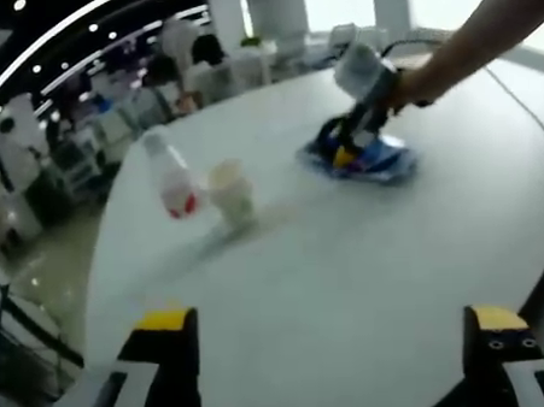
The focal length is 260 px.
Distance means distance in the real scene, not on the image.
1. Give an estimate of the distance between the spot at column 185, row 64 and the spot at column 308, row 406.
2.191 m
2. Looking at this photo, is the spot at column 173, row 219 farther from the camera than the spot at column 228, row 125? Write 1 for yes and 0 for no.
0
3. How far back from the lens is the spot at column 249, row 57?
1.386 m
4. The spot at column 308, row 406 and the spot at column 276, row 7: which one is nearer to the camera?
the spot at column 308, row 406
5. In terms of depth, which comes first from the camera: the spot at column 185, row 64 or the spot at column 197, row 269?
the spot at column 197, row 269
